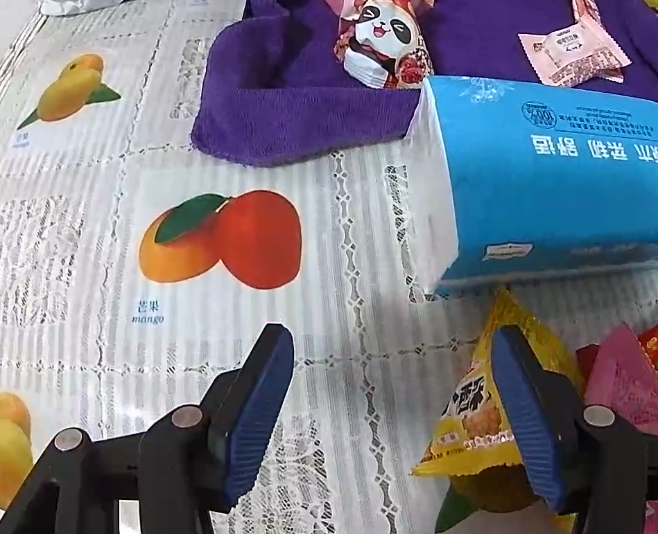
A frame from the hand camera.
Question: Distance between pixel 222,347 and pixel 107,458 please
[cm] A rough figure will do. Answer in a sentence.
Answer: The Euclidean distance from pixel 222,347 to pixel 107,458 measures 11 centimeters.

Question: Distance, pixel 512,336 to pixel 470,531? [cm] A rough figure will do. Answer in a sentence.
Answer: As the crow flies, pixel 512,336 to pixel 470,531 is 10 centimeters.

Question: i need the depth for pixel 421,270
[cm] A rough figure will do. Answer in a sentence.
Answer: The range from the camera to pixel 421,270 is 19 centimeters.

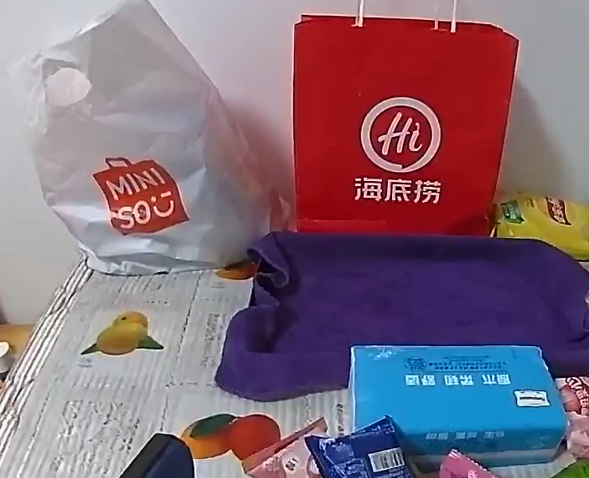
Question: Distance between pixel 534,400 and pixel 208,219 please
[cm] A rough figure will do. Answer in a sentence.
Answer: The Euclidean distance from pixel 534,400 to pixel 208,219 measures 38 centimeters.

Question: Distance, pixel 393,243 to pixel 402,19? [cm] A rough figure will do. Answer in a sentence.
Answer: As the crow flies, pixel 393,243 to pixel 402,19 is 26 centimeters.

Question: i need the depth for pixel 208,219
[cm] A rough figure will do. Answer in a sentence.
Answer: The range from the camera to pixel 208,219 is 55 centimeters.

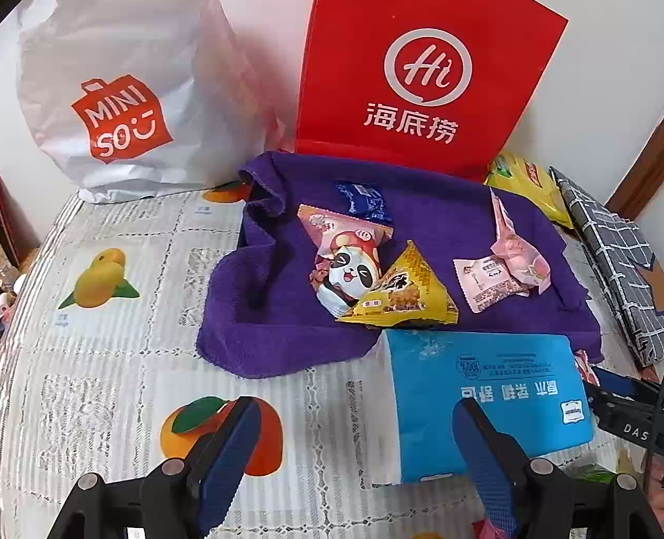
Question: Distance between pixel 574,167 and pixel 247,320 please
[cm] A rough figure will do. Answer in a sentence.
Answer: The Euclidean distance from pixel 574,167 to pixel 247,320 measures 63 centimeters.

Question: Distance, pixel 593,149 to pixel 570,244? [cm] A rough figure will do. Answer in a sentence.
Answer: As the crow flies, pixel 593,149 to pixel 570,244 is 25 centimeters.

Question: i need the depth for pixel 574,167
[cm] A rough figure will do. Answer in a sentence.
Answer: The range from the camera to pixel 574,167 is 47 centimeters.

